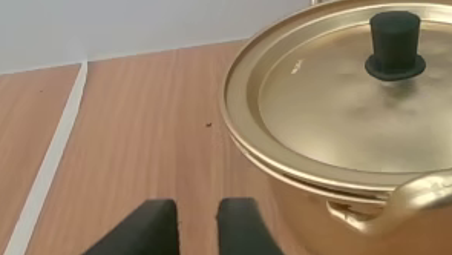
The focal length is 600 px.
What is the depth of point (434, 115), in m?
0.252
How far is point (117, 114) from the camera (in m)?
0.430
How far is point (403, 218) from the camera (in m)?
0.198
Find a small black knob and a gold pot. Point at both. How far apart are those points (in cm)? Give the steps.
Small black knob: at (397, 60), depth ≈ 27.2 cm
Gold pot: at (409, 117), depth ≈ 25.3 cm
Difference across the image ≈ 2.5 cm
Depth difference = 27.2 - 25.3 = 1.9 cm
Total distance = √(difference across the image² + depth difference²) = √(2.5² + 1.9²) = 3.1 cm
